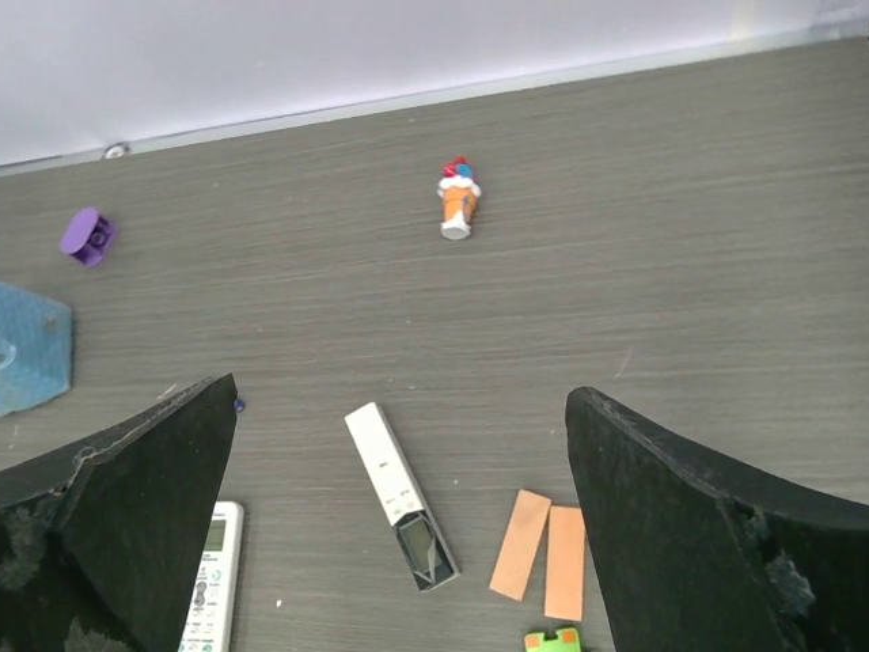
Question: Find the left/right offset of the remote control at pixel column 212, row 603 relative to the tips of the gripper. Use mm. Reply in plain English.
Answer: It comes to 154 millimeters left.

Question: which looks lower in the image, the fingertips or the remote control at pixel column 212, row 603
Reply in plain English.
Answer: In the image, the remote control at pixel column 212, row 603 appears lower than the fingertips.

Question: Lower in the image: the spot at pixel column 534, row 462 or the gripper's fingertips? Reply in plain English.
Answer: The spot at pixel column 534, row 462 is lower in the image.

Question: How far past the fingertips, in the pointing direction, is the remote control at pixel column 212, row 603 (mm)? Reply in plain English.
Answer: 44 millimeters from the fingertips.

